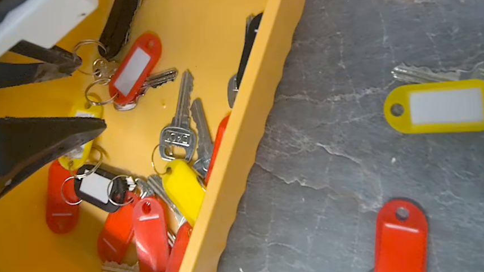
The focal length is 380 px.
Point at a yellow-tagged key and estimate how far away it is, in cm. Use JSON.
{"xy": [460, 105], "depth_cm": 17.3}
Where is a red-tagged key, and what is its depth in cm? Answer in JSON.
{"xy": [400, 221], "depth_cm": 17.9}
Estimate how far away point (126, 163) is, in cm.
24.9
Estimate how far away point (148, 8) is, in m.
0.260
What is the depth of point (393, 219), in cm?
18.0
